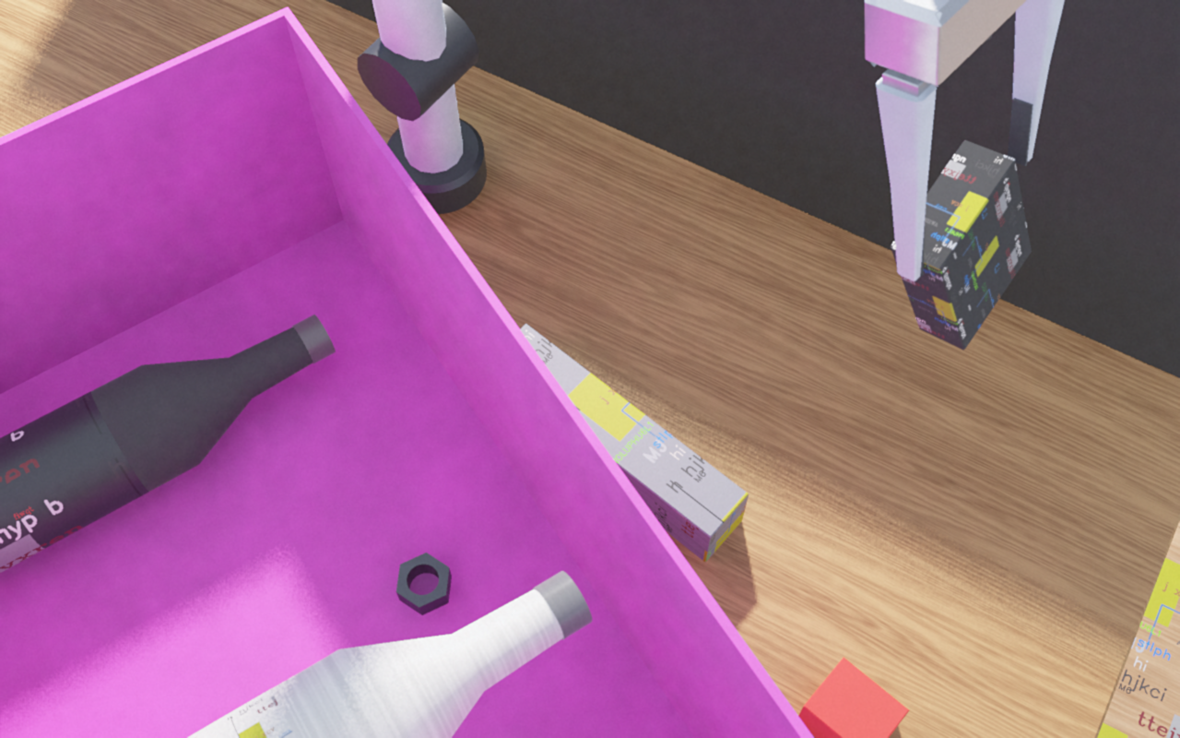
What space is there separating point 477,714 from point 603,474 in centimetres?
22.7

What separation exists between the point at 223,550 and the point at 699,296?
37.8cm

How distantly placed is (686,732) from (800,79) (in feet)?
1.800

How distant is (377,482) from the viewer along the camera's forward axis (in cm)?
89.8

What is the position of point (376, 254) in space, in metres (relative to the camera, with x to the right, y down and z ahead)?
(-0.153, -0.082, 0.951)

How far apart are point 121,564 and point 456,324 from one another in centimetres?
27.9

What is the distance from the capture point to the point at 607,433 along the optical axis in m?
0.867

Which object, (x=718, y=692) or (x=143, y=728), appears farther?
(x=143, y=728)

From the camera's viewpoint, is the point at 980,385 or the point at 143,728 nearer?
the point at 143,728

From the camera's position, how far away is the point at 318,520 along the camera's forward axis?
0.885 meters

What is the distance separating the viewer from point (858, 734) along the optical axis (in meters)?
0.783

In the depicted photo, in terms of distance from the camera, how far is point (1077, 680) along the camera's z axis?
83.4cm

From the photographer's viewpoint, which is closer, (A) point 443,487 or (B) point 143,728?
(B) point 143,728

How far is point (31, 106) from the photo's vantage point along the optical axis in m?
1.060

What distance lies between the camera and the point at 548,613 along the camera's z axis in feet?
2.153

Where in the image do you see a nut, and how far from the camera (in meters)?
[419,568], 0.858 meters

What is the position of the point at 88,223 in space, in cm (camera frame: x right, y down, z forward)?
(-32.3, -9.4, 85.4)

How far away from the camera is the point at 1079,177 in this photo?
1017 millimetres

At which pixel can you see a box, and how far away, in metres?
(969, 244), 0.649 metres
